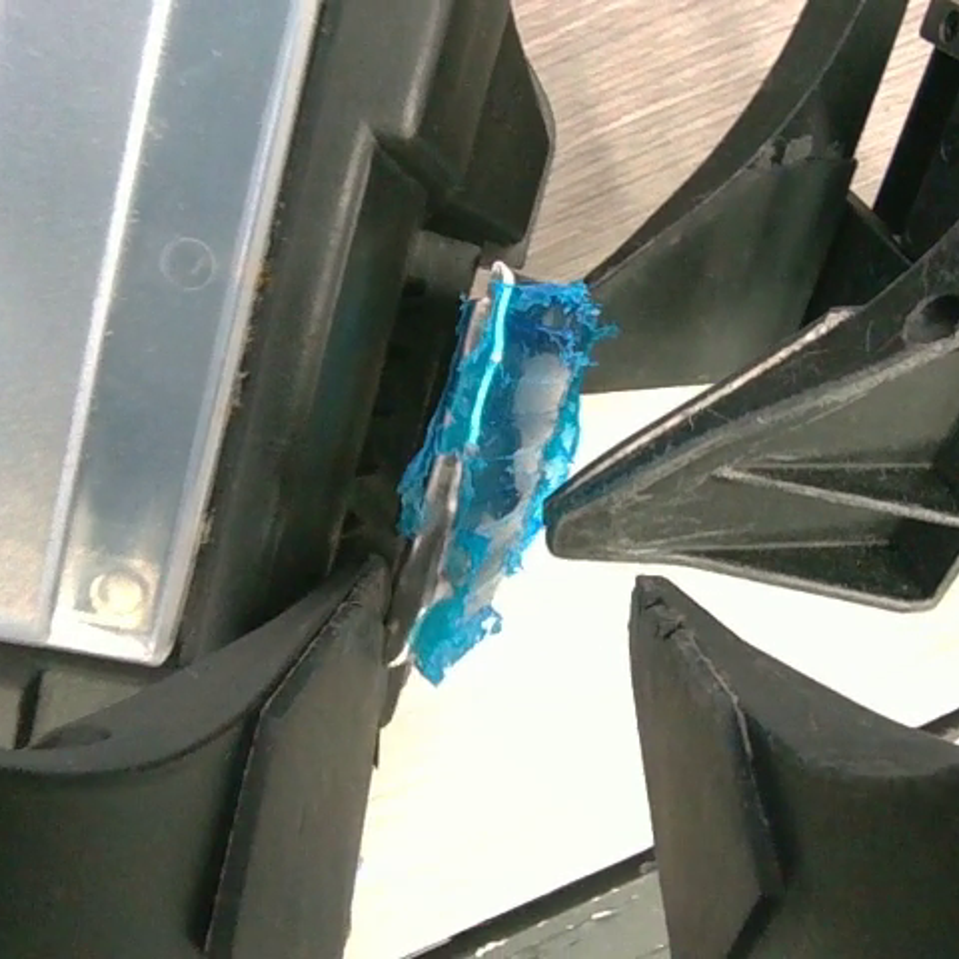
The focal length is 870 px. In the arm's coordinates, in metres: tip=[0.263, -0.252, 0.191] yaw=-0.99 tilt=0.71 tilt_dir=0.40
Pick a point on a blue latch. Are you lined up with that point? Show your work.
Blue latch: pixel (492, 470)
Going straight down, the gripper lands at: (490, 566)
Error right in the image ≈ 0.000 m
Error up in the image ≈ 0.018 m
Image right, in the arm's axes = (cos(yaw), sin(yaw)) = (cos(-0.99), sin(-0.99)) = (0.549, -0.836)
Image up, in the arm's axes = (-sin(yaw), cos(yaw)) = (0.836, 0.549)
Move = error right * image right + error up * image up = 0.000 * (0.549, -0.836) + 0.018 * (0.836, 0.549) = (0.015, 0.010) m
Target = tip + move = (0.263, -0.252) + (0.015, 0.010) = (0.278, -0.242) m
Length of the move = sqrt(0.015^2 + 0.010^2) = 0.018 m
Lined up (within 0.02 m)? 0.018 < 0.02, so yes
